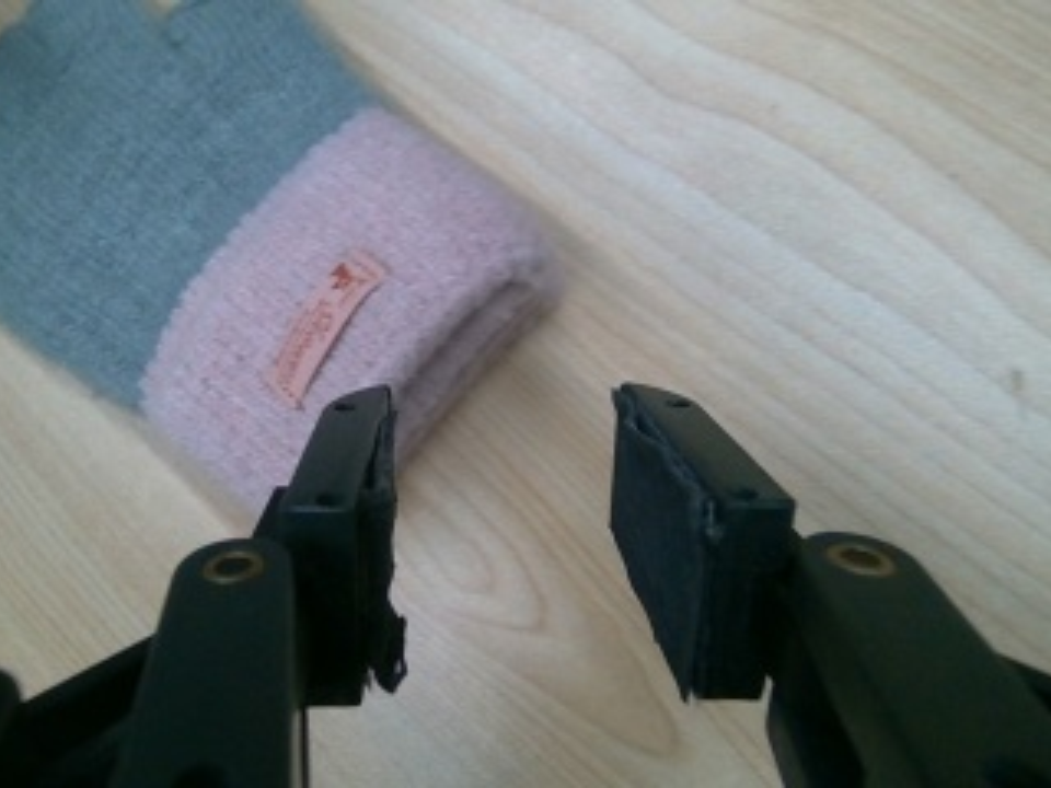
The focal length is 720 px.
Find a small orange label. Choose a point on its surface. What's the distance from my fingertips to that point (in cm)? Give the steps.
Where the fingertips would meet: at (502, 435), depth: about 11.2 cm
Small orange label: at (326, 323), depth: about 14.9 cm
Ahead = object depth - fingertip depth = 14.9 - 11.2 = 3.7 cm
Right of the fingertips: about -3.4 cm
Down from the fingertips: about -2.1 cm
Straight-line distance = sqrt(ahead^2 + right^2 + down^2) = sqrt(3.7^2 + (-3.4)^2 + (-2.1)^2) = 5.4 cm
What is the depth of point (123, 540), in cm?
17.6
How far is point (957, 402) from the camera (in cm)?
14.4
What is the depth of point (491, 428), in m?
0.161
